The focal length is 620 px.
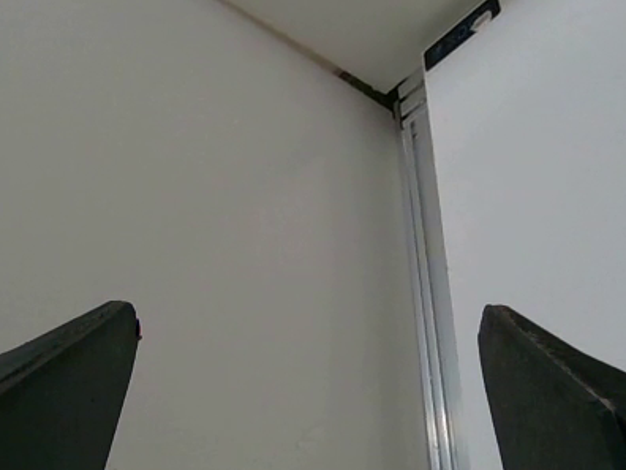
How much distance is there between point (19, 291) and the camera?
1.354 ft

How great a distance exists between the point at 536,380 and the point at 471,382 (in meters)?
0.45

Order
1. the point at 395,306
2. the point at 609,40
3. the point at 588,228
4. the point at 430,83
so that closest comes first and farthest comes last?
the point at 588,228
the point at 609,40
the point at 395,306
the point at 430,83

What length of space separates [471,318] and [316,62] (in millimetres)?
380

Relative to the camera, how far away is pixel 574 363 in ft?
0.33

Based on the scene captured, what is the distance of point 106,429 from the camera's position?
0.13m

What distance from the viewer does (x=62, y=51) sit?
20.42 inches

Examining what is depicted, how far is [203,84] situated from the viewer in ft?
2.01

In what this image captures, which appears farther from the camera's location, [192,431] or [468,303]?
[468,303]

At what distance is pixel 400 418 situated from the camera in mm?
598

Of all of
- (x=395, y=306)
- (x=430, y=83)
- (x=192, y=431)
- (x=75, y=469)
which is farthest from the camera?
(x=430, y=83)

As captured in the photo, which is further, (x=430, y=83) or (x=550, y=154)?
(x=430, y=83)

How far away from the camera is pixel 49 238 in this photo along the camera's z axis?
44.2 cm

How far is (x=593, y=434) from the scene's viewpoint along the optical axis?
3.22 inches

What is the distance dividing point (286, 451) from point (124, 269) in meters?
0.19

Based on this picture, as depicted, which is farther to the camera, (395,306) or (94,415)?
(395,306)

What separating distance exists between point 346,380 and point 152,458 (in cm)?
20.7

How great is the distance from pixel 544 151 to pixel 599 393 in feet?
1.63

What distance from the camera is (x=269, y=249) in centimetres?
57.8

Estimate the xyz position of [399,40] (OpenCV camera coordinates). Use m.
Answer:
(0.103, -0.230, 0.738)

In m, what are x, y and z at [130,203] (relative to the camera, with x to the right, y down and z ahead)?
(-0.146, -0.025, 0.500)

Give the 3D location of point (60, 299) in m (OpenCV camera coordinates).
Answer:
(-0.173, 0.045, 0.428)

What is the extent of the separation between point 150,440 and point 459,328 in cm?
28.5
